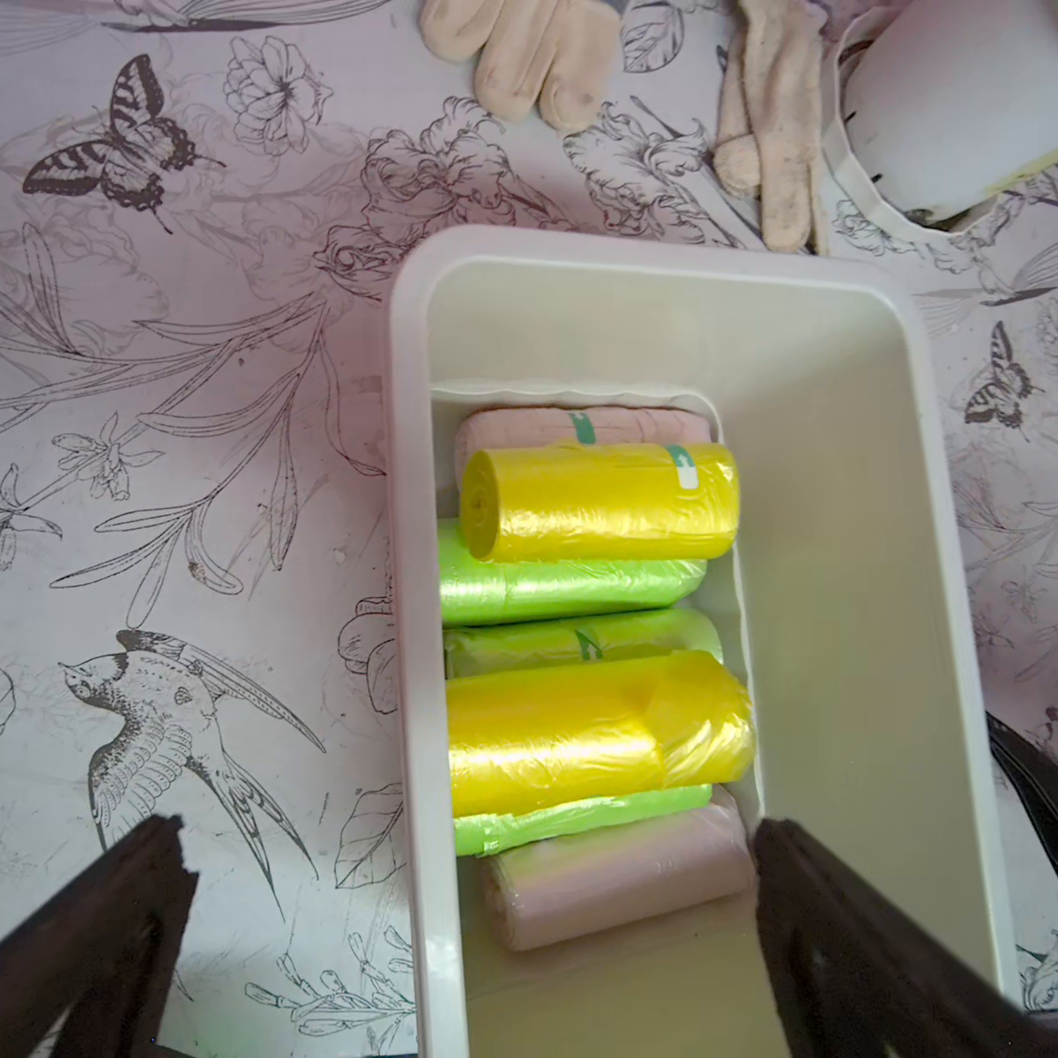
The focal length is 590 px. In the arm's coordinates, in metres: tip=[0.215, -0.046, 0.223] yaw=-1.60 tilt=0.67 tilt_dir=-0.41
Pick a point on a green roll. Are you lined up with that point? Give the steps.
Green roll: pixel (493, 592)
Where the gripper would land if lowered straight down: (404, 758)
Gap right in the picture ~ 0.056 m
Gap up in the picture ~ 0.044 m
Picture right, in the arm's axes = (cos(yaw), sin(yaw)) = (cos(-1.60), sin(-1.60)) = (-0.029, -1.000)
Picture up, in the arm's axes = (-sin(yaw), cos(yaw)) = (1.000, -0.029)
Move = gap right * picture right + gap up * picture up = 0.056 * (-0.029, -1.000) + 0.044 * (1.000, -0.029) = (0.042, -0.057) m
Goal = tip + move = (0.215, -0.046) + (0.042, -0.057) = (0.257, -0.103) m
Length of the move = sqrt(0.042**2 + (-0.057)**2) = 0.071 m
Lined up (within 0.02 m)? 0.071 >= 0.02, so no
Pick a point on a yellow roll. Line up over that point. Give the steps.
Yellow roll: pixel (563, 501)
Where the gripper would land if lowered straight down: (404, 758)
Gap right in the picture ~ 0.076 m
Gap up in the picture ~ 0.078 m
Picture right, in the arm's axes = (cos(yaw), sin(yaw)) = (cos(-1.60), sin(-1.60)) = (-0.029, -1.000)
Picture up, in the arm's axes = (-sin(yaw), cos(yaw)) = (1.000, -0.029)
Move = gap right * picture right + gap up * picture up = 0.076 * (-0.029, -1.000) + 0.078 * (1.000, -0.029) = (0.076, -0.078) m
Goal = tip + move = (0.215, -0.046) + (0.076, -0.078) = (0.291, -0.124) m
Length of the move = sqrt(0.076**2 + (-0.078)**2) = 0.109 m
Lined up before moving (within 0.02 m)? 0.109 >= 0.02, so no
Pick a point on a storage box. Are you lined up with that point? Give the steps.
Storage box: pixel (786, 346)
Where the gripper would land if lowered straight down: (404, 758)
Gap right in the picture ~ 0.174 m
Gap up in the picture ~ 0.143 m
Picture right, in the arm's axes = (cos(yaw), sin(yaw)) = (cos(-1.60), sin(-1.60)) = (-0.029, -1.000)
Picture up, in the arm's axes = (-sin(yaw), cos(yaw)) = (1.000, -0.029)
Move = gap right * picture right + gap up * picture up = 0.174 * (-0.029, -1.000) + 0.143 * (1.000, -0.029) = (0.138, -0.178) m
Goal = tip + move = (0.215, -0.046) + (0.138, -0.178) = (0.353, -0.224) m
Length of the move = sqrt(0.138**2 + (-0.178)**2) = 0.225 m
Lined up (within 0.02 m)? 0.225 >= 0.02, so no
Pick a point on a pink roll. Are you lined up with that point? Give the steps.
Pink roll: pixel (569, 887)
Where the gripper would land if lowered straight down: (404, 758)
Gap right in the picture ~ 0.094 m
Gap up in the picture ~ -0.080 m
Picture right, in the arm's axes = (cos(yaw), sin(yaw)) = (cos(-1.60), sin(-1.60)) = (-0.029, -1.000)
Picture up, in the arm's axes = (-sin(yaw), cos(yaw)) = (1.000, -0.029)
Move = gap right * picture right + gap up * picture up = 0.094 * (-0.029, -1.000) + (-0.080) * (1.000, -0.029) = (-0.083, -0.092) m
Goal = tip + move = (0.215, -0.046) + (-0.083, -0.092) = (0.132, -0.138) m
Length of the move = sqrt((-0.083)**2 + (-0.092)**2) = 0.124 m
Lined up (within 0.02 m)? 0.124 >= 0.02, so no
